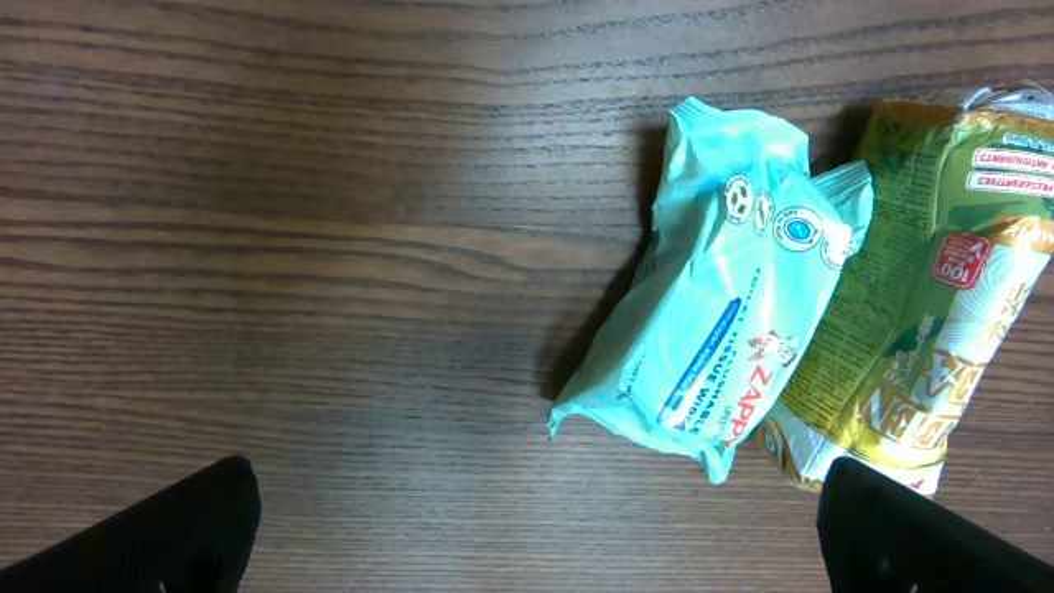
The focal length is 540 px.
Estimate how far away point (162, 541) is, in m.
0.07
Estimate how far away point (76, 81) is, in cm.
16.1
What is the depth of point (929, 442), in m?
0.17
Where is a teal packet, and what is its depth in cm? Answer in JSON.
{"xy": [760, 228], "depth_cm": 15.9}
